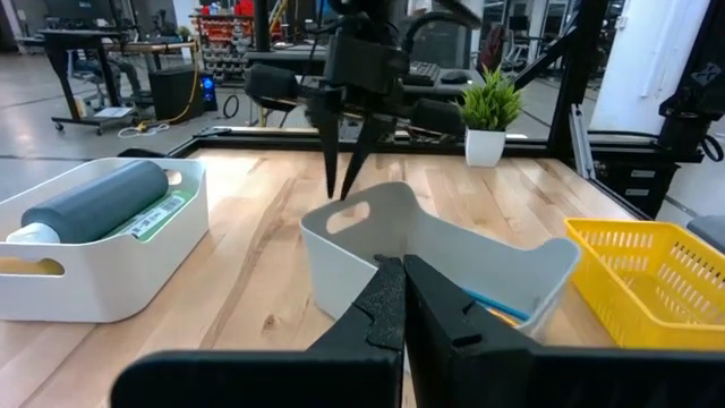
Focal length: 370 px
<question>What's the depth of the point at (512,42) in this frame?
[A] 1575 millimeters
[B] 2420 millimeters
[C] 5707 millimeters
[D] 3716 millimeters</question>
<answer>D</answer>
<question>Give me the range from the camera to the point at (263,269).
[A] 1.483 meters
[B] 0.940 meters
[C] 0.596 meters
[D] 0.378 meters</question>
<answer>D</answer>
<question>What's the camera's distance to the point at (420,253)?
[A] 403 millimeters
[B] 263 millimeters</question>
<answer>A</answer>
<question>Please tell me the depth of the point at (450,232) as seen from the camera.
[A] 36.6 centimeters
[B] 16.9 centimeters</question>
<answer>A</answer>
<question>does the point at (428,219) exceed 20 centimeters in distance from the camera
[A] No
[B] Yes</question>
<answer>B</answer>
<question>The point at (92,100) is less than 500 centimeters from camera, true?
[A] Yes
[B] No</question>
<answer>A</answer>
